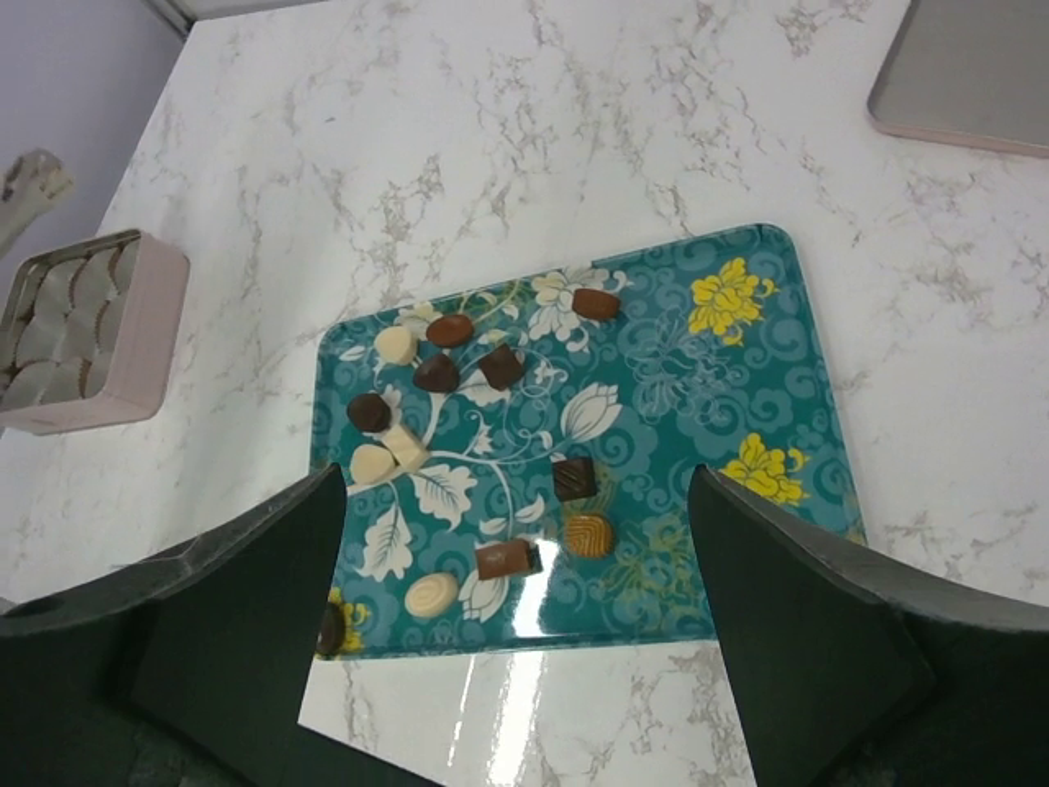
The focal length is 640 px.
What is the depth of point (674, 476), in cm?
41.3
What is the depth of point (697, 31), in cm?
53.2
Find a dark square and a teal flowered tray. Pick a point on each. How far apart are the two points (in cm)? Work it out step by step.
Dark square: at (574, 474), depth: about 42.1 cm
Teal flowered tray: at (708, 373), depth: about 42.7 cm
Difference across the image: about 11.2 cm
Depth difference = 42.7 - 42.1 = 0.6 cm
Distance = sqrt(difference across the image^2 + depth difference^2) = sqrt(11.2^2 + 0.6^2) = 11.2 cm
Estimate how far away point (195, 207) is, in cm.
68.7
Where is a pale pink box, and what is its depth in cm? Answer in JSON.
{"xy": [122, 361], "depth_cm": 56.9}
